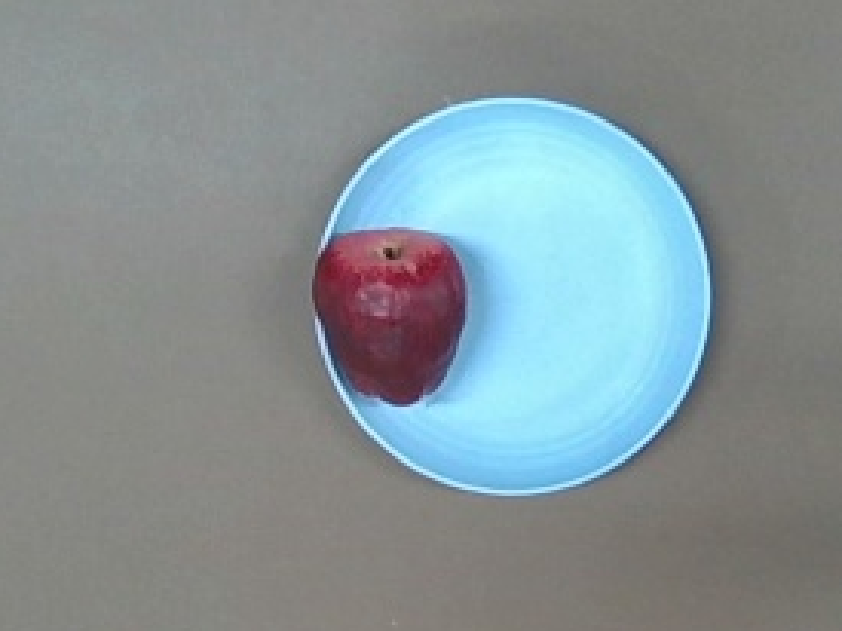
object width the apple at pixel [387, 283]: 69 millimetres.
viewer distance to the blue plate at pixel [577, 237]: 606 millimetres.
